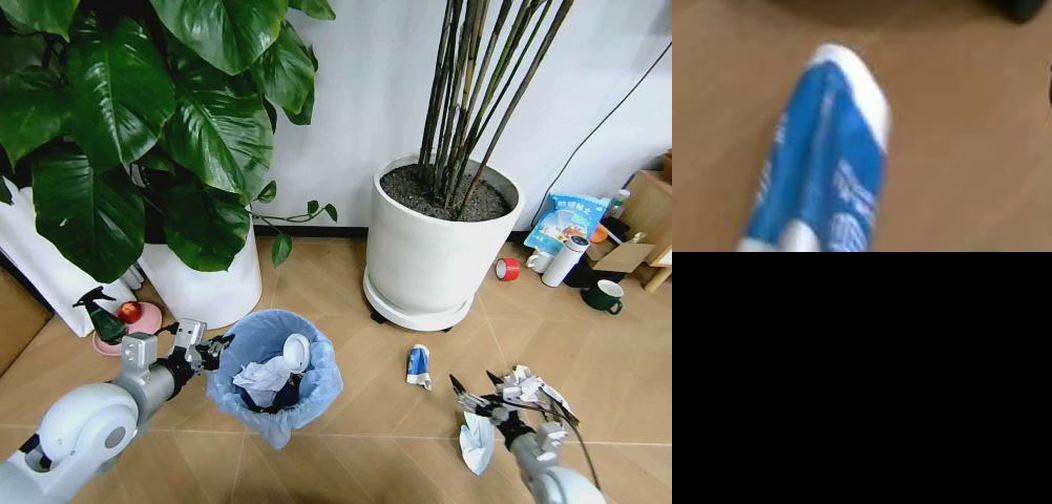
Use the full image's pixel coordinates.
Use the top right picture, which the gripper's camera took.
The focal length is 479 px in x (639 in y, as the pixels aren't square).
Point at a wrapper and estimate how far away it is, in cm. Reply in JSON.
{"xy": [817, 205], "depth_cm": 24.2}
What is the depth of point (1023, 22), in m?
0.35
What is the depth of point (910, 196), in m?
0.29
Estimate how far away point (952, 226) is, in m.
0.28
